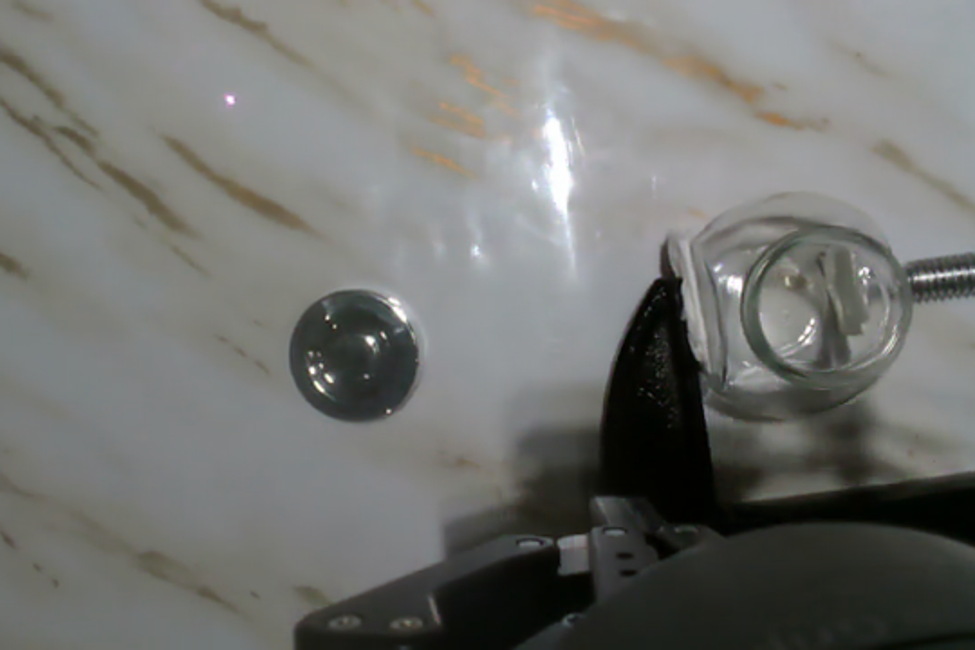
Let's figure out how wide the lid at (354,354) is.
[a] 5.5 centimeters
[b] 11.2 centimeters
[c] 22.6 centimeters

a

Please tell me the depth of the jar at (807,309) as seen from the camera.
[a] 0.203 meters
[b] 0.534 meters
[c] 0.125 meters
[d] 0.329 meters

d

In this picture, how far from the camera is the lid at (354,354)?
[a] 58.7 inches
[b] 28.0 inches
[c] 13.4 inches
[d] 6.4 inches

c

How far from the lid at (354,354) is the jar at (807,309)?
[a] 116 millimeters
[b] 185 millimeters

b

